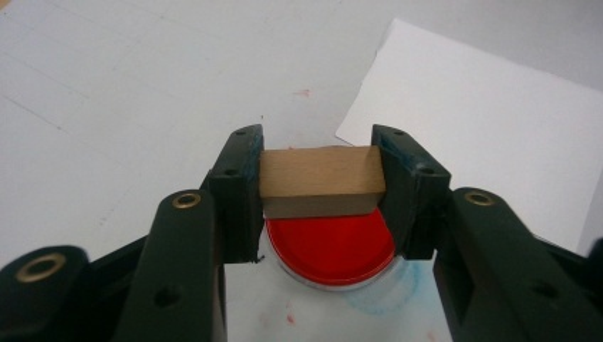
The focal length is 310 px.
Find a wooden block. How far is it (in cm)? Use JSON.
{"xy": [319, 181], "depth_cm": 8.4}
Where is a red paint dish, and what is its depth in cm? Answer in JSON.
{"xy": [333, 250], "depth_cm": 16.0}
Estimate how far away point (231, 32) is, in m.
0.243
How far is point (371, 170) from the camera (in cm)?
8.7
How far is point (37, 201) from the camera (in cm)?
20.4
